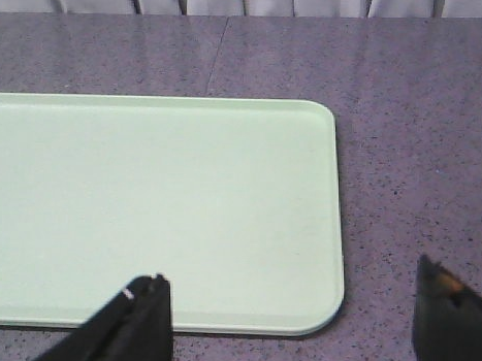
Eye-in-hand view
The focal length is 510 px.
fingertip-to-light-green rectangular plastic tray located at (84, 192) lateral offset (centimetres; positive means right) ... -16.7
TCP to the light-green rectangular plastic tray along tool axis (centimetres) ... 28.9
